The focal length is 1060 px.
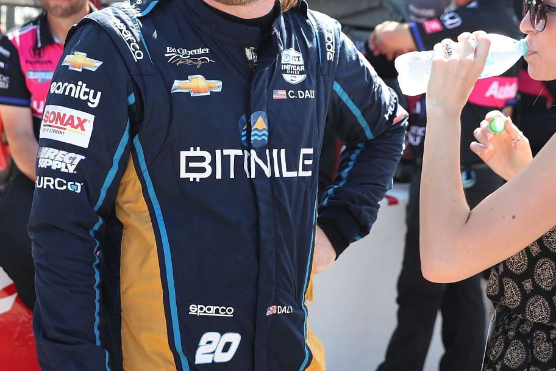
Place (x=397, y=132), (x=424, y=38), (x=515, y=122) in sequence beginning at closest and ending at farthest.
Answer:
(x=397, y=132)
(x=424, y=38)
(x=515, y=122)

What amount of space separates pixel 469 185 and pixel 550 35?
92.4 inches

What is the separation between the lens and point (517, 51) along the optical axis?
8.34ft

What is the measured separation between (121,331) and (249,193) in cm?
39

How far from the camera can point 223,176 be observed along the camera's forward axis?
6.93ft

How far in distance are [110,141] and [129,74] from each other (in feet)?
0.46

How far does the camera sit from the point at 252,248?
2.14 meters

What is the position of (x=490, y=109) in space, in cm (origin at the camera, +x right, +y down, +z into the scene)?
(91, -33, 459)

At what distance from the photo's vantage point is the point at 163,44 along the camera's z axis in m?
2.11

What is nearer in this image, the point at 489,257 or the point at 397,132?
the point at 489,257

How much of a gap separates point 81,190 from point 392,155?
100cm

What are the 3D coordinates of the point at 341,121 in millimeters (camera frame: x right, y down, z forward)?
(158, -159, 2645)

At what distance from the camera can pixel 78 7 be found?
424 centimetres

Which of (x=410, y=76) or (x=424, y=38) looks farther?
(x=424, y=38)

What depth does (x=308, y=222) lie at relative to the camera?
234 cm

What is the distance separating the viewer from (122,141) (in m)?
2.04

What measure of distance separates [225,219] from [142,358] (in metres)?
0.33

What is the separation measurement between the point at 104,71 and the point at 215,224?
14.8 inches

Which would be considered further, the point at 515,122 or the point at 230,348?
the point at 515,122

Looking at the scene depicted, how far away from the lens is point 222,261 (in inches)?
83.3

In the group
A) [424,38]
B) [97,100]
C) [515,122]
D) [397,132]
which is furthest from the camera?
[515,122]

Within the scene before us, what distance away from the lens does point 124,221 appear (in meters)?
2.12

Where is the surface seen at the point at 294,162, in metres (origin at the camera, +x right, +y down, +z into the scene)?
(0.04, -0.05, 2.25)
